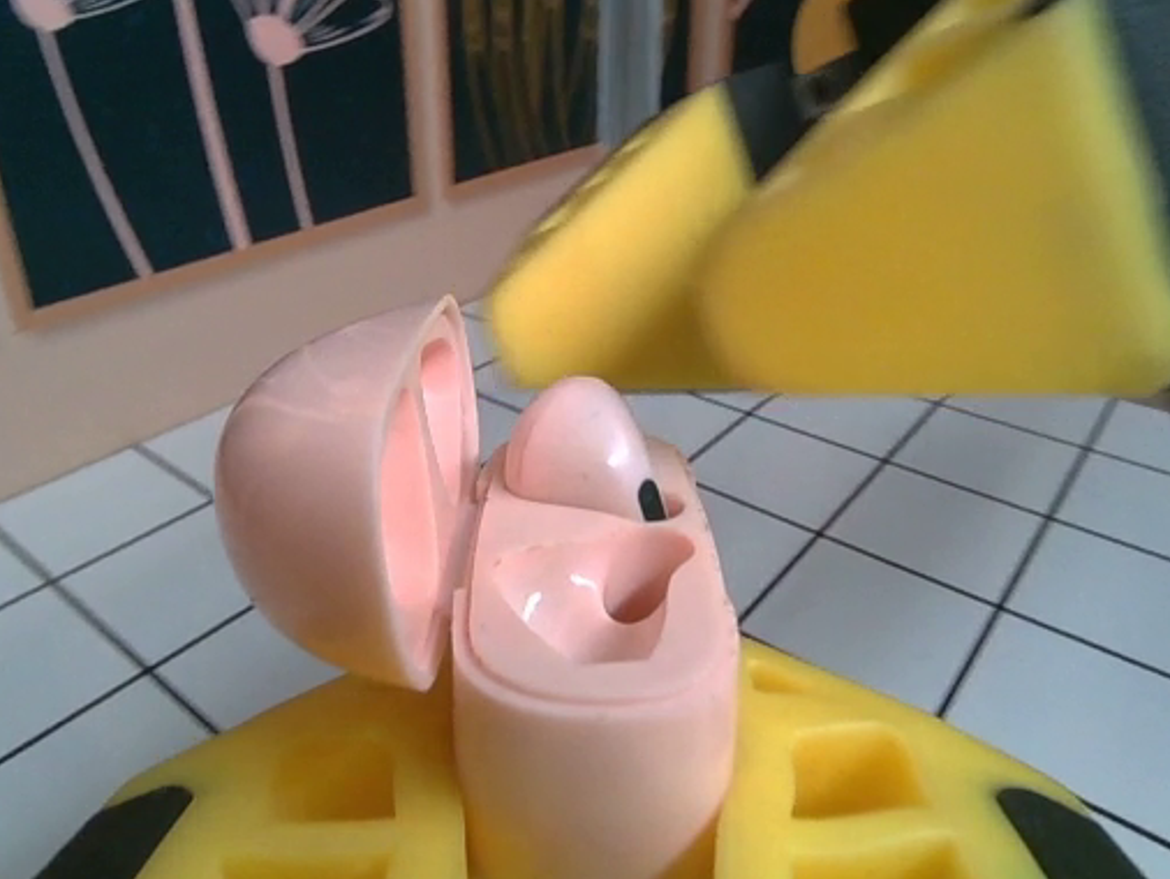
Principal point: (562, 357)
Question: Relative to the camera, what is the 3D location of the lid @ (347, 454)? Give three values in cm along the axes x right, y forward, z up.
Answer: (-1.5, 6.2, -0.7)

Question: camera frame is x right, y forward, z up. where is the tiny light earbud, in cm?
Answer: (0.1, 8.0, -0.8)

